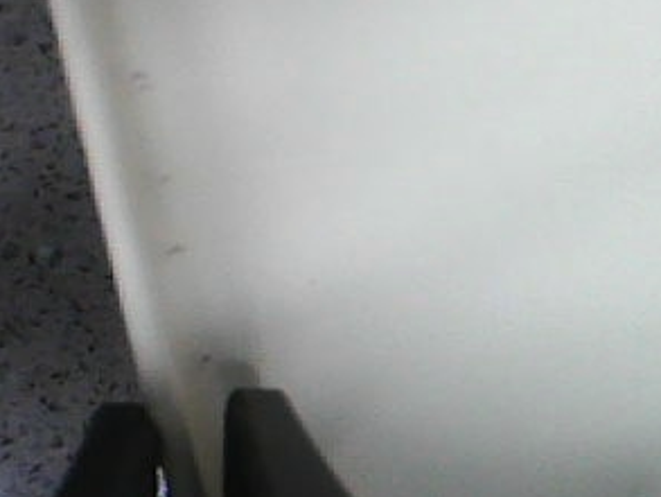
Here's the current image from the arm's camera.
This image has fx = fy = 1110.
Where in the image do you see the thin cream wall, and how far from the camera (in metres)? (x=147, y=265), 0.122 m
